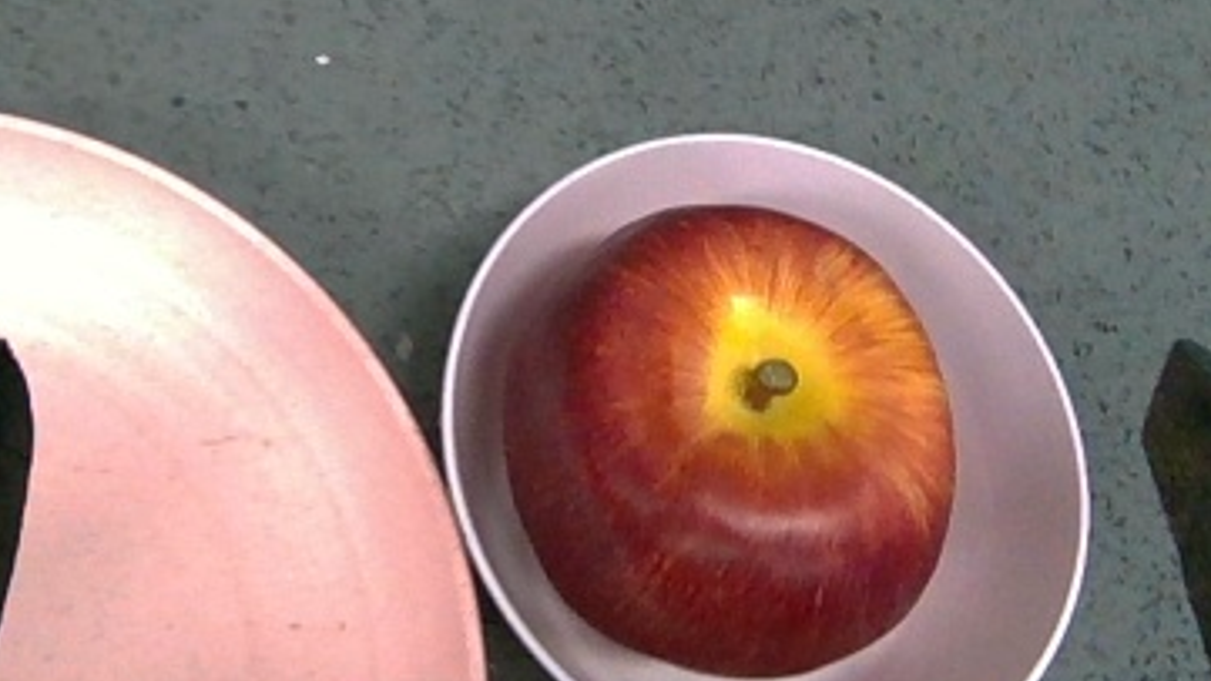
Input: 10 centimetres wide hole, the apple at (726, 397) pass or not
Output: Yes
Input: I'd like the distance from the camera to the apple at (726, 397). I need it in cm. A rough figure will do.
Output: 21 centimetres from the camera.
